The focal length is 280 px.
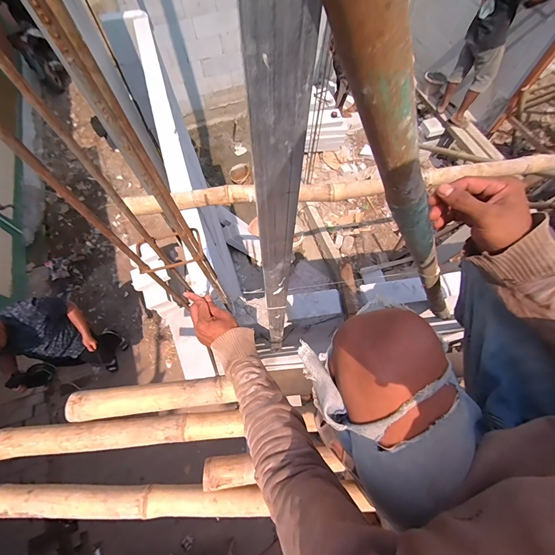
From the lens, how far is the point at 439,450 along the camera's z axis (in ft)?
0.889

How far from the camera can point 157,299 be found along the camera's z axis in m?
2.453

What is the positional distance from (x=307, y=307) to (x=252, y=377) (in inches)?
13.60

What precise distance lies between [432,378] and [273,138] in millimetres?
262

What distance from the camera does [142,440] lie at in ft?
1.925

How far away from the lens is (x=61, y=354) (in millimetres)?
1869

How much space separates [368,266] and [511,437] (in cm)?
258.5

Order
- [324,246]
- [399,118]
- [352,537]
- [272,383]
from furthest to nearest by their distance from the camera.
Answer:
[324,246]
[272,383]
[352,537]
[399,118]

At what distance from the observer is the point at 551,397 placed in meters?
0.378

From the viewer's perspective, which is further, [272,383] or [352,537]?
[272,383]

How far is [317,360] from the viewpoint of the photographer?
0.363 m

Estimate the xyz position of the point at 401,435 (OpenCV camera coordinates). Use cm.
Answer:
(12.4, 15.8, 27.7)

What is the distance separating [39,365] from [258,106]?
7.343ft

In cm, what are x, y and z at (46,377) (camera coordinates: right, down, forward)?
(-146.4, 63.1, 176.3)

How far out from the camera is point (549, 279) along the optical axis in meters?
0.318

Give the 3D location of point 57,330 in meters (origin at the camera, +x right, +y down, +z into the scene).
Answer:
(-1.441, 0.350, 1.823)

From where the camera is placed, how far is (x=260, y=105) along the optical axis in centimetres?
15.8

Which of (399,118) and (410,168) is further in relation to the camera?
(410,168)

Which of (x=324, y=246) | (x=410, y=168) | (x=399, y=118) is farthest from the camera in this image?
(x=324, y=246)

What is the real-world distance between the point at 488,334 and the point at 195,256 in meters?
0.447

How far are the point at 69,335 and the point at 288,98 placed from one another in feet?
7.569

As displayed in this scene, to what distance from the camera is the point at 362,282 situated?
2.605 m

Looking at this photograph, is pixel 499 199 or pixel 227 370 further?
pixel 227 370
